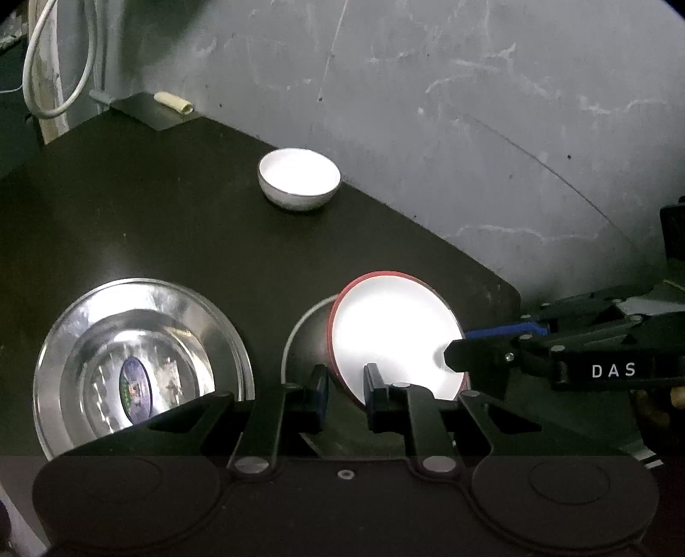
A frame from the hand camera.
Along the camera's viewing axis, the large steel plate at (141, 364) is 182 mm out.
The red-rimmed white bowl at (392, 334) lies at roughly 180 mm from the camera.
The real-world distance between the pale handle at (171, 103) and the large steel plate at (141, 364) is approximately 407 mm.
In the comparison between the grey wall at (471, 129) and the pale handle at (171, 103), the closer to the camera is the grey wall.
